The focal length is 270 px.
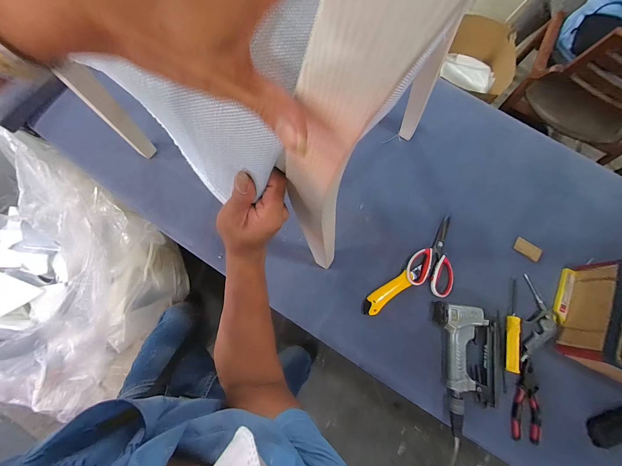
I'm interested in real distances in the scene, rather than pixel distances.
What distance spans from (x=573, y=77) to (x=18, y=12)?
1555 mm

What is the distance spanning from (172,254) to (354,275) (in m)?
0.798

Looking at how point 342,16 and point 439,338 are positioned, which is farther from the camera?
point 439,338

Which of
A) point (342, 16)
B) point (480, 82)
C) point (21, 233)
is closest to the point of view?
point (342, 16)

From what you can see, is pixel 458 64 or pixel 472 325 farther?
pixel 458 64

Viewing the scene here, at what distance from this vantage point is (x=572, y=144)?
62.35 inches

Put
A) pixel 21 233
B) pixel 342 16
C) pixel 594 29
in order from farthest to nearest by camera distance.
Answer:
pixel 594 29 → pixel 21 233 → pixel 342 16

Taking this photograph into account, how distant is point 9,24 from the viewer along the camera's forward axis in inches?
4.42

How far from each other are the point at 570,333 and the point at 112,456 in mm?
777

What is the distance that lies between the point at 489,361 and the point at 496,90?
4.361 feet

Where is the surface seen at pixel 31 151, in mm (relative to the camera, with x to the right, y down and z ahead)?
(-680, -198, 663)

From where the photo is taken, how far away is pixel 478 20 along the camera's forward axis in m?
1.451

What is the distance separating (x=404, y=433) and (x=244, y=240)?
1.337m

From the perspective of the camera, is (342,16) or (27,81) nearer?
(342,16)

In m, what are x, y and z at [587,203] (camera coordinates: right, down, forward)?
(0.706, -0.075, 0.699)

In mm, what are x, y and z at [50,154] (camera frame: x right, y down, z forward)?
(-698, -212, 733)

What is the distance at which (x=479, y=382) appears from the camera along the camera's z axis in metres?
0.566

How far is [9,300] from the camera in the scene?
88.9 centimetres

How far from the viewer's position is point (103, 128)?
65.8 centimetres

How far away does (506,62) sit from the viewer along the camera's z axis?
4.243 feet

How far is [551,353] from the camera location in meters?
0.584

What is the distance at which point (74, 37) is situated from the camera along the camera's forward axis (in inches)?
4.77

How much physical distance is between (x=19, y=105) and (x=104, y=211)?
11.54 inches
